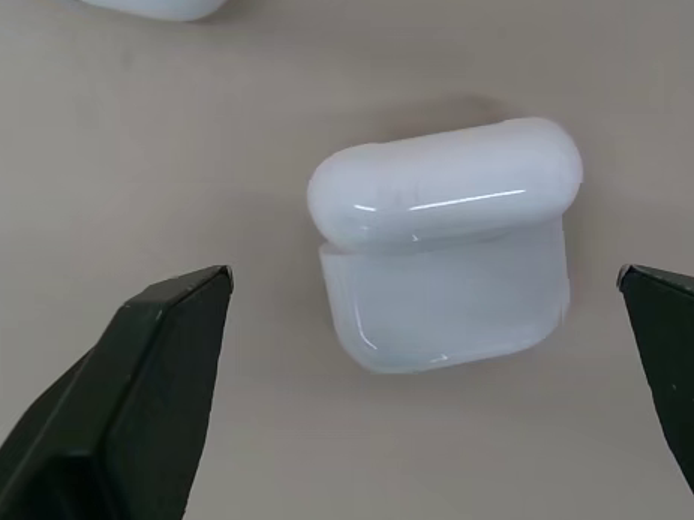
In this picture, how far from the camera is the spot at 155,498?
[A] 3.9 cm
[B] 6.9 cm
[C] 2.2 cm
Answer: [B]
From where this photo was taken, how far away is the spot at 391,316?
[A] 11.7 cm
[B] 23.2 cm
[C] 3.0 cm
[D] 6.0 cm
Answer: [A]
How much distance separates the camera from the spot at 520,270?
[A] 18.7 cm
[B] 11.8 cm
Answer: [B]
